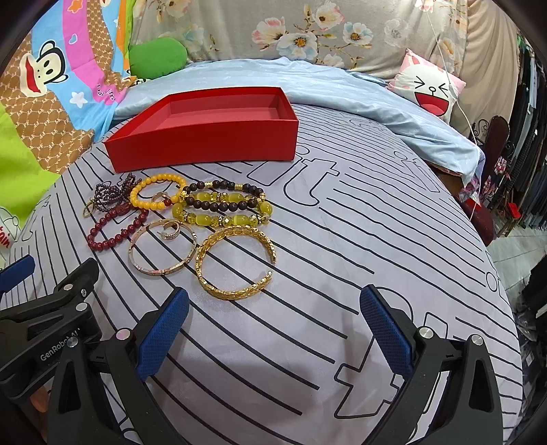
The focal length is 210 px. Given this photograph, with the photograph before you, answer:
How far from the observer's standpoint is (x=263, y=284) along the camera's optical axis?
0.135m

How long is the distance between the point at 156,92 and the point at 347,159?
1.692 feet

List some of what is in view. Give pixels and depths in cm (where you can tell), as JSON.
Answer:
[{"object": "rose-gold bangle", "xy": [154, 272]}, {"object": "empty red box", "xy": [205, 151], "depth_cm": 21.7}, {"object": "gold cuff", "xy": [236, 293], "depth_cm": 12.9}, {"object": "red bead bracelet", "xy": [103, 245]}, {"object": "pink face pillow", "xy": [427, 89], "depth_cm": 65.3}, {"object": "yellow bead bracelet", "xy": [150, 205]}]

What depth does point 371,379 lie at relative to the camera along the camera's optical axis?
3.69 inches

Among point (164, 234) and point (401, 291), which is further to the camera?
point (164, 234)

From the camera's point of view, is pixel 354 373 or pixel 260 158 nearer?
pixel 354 373

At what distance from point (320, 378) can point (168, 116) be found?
0.488 metres

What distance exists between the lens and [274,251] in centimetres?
15.5

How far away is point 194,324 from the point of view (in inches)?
4.57

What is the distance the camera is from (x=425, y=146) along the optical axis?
428 mm

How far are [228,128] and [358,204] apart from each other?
0.154 meters

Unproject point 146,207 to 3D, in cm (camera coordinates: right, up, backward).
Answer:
(-11.9, 2.1, -17.0)

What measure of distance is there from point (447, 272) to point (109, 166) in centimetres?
44.1

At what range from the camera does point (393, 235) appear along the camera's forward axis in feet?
0.564

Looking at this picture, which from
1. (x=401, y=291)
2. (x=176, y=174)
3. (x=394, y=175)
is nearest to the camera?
(x=401, y=291)

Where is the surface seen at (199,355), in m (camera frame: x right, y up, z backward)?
(-0.044, -0.073, -0.103)

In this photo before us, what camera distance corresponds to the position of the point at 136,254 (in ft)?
0.481

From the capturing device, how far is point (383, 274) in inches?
5.72
